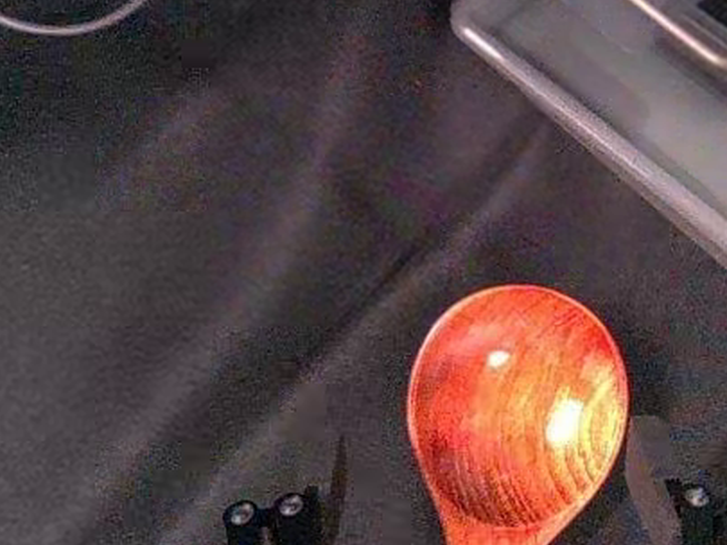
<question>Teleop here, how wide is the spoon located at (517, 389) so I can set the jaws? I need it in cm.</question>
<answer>6.0 cm wide.</answer>
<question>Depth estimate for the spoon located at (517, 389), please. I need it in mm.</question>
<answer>Depth: 197 mm.</answer>
